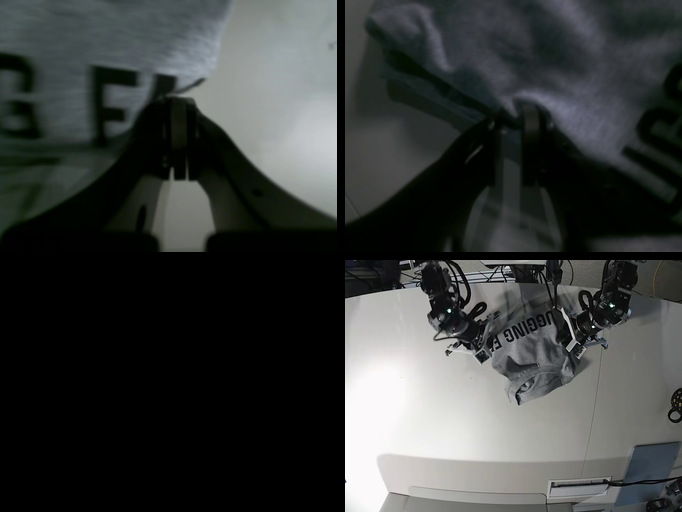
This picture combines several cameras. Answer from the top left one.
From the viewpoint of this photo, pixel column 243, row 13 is 115 millimetres away.
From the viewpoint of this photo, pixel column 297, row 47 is 116 millimetres away.
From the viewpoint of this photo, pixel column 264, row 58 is 117 millimetres away.
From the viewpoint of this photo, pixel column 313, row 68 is 117 millimetres away.
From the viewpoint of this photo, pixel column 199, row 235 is 128 millimetres away.
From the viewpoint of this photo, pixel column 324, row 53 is 115 millimetres away.
